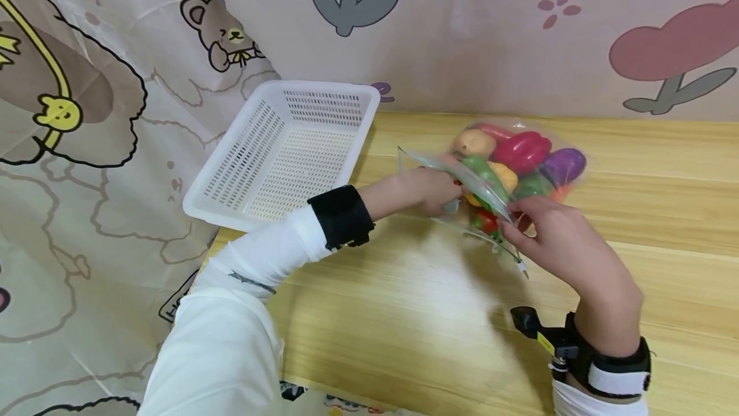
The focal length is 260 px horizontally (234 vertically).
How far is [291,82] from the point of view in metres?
0.543

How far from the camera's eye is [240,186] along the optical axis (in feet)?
1.739

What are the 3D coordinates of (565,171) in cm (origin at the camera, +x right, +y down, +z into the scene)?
(29.6, -6.1, 39.2)

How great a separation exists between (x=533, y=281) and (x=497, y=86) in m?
0.370

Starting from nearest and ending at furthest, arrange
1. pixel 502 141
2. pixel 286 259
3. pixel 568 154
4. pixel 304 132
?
pixel 286 259
pixel 568 154
pixel 502 141
pixel 304 132

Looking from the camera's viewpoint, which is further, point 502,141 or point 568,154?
point 502,141

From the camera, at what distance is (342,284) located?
17.52 inches

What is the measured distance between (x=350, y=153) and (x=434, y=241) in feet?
0.718

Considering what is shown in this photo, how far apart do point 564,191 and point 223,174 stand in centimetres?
57.4

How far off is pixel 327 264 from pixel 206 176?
0.906ft

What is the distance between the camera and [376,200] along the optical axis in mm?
283

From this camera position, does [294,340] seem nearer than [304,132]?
Yes

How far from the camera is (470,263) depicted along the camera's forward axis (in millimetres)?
427

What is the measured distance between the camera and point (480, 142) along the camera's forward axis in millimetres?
439

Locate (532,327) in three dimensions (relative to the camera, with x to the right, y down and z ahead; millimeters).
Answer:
(189, 149, 299)

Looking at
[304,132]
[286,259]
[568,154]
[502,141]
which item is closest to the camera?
[286,259]

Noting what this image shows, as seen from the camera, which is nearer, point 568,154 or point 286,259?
point 286,259

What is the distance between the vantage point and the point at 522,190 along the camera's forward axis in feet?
1.289

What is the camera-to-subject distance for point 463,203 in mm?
465

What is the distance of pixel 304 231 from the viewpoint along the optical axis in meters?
0.265

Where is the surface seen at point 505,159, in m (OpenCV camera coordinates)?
(0.231, -0.090, 0.435)

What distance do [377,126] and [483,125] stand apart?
0.216 metres

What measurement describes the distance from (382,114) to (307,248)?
447 mm
